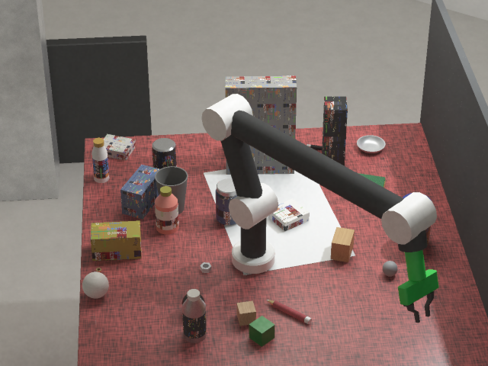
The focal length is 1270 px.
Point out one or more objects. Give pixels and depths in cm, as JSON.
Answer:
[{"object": "jar", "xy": [223, 200], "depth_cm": 338.9}, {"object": "bowl", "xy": [370, 143], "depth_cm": 374.4}]

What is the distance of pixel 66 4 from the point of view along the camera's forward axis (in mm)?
6200

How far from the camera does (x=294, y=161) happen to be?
299.2cm

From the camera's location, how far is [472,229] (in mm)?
3262

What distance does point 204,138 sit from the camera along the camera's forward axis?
3.774 m

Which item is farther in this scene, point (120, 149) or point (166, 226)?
point (120, 149)

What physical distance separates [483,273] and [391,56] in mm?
2768

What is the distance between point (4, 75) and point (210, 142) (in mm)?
1173

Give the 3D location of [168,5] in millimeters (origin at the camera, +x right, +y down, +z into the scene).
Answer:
(-366, -864, 6193)

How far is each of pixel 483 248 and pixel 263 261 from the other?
0.559m

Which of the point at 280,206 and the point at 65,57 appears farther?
the point at 65,57

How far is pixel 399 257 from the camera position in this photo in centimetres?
333.7

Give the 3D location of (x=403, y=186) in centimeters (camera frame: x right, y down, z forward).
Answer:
(45.1, 1.0, 358.4)

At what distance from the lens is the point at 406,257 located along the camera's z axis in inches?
113.71

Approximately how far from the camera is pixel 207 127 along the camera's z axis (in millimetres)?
3128

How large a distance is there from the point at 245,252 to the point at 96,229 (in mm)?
397

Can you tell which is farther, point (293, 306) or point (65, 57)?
point (65, 57)

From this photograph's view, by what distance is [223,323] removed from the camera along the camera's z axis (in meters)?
3.136
